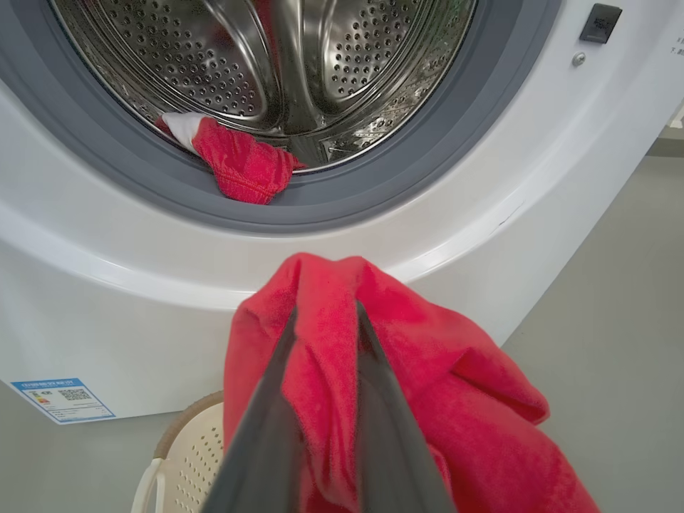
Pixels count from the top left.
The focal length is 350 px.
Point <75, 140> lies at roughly 19.3 cm from the camera.
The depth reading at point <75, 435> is 40.7 cm.
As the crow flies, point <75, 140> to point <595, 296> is 80.7 cm.
